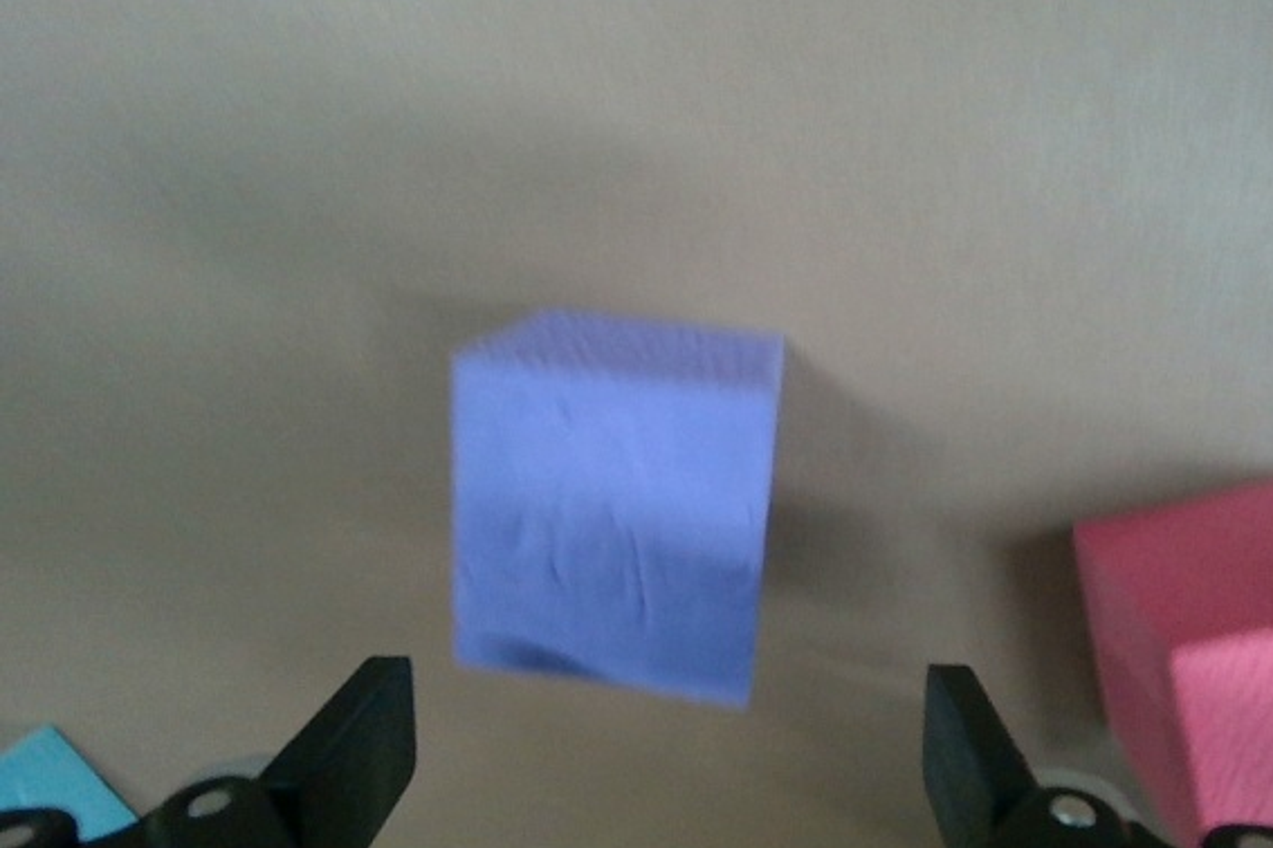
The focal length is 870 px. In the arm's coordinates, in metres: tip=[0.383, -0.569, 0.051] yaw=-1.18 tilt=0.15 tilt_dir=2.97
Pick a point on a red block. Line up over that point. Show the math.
Red block: pixel (1258, 662)
Spot straight below the gripper: (672, 700)
Error right in the image ≈ 0.107 m
Error up in the image ≈ 0.010 m
Image right, in the arm's axes = (cos(yaw), sin(yaw)) = (cos(-1.18), sin(-1.18)) = (0.381, -0.925)
Image up, in the arm's axes = (-sin(yaw), cos(yaw)) = (0.925, 0.381)
Move = error right · image right + error up · image up = 0.107 · (0.381, -0.925) + 0.010 · (0.925, 0.381) = (0.050, -0.095) m
New position = tip + move = (0.383, -0.569) + (0.050, -0.095) = (0.433, -0.664) m
Length of the move = √(0.050² + (-0.095)²) = 0.107 m
Lined up before moving (within 0.02 m)? 0.107 ≥ 0.02, so no
